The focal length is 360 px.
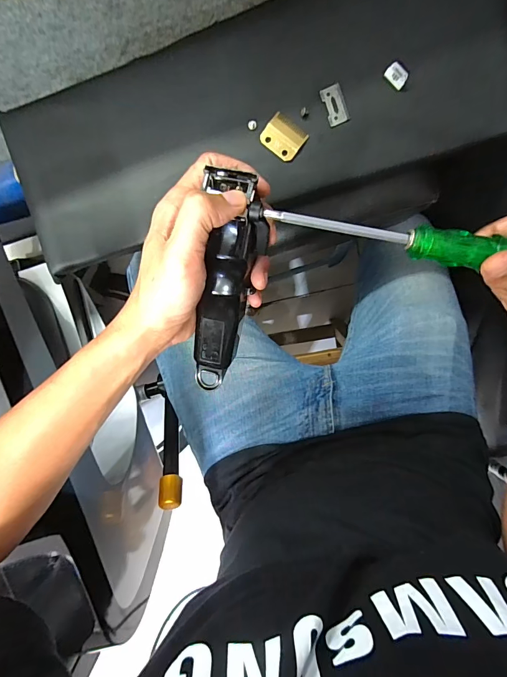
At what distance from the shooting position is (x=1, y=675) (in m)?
0.214

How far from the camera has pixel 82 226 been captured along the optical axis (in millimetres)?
455

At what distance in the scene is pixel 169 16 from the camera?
475 millimetres

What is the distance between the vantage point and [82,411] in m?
0.265

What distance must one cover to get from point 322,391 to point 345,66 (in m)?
0.385

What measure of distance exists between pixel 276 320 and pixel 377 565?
0.871m

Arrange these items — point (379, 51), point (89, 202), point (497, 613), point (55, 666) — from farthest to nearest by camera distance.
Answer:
point (89, 202), point (379, 51), point (55, 666), point (497, 613)

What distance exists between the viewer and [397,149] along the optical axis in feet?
1.314

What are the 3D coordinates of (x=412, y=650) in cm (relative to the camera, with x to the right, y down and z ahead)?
(8.7, 17.1, 19.6)

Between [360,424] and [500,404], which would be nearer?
[360,424]

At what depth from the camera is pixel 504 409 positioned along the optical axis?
1.957ft

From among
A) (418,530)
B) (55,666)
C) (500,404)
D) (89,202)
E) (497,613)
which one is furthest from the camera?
(500,404)

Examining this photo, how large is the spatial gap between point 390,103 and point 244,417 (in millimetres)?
418

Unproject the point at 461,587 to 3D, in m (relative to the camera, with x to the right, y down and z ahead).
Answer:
(0.136, 0.163, 0.234)

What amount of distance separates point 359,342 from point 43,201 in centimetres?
47.8

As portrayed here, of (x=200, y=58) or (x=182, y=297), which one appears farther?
(x=200, y=58)

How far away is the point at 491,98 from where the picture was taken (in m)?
0.382

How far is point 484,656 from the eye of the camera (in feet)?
0.631

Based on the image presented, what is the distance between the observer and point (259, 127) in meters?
0.414

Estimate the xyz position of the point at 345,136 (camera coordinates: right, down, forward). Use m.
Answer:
(0.105, -0.229, 0.404)

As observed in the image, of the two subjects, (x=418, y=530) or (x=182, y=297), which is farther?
(x=418, y=530)

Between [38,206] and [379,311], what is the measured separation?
19.65 inches

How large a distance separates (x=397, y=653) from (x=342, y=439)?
0.879 feet
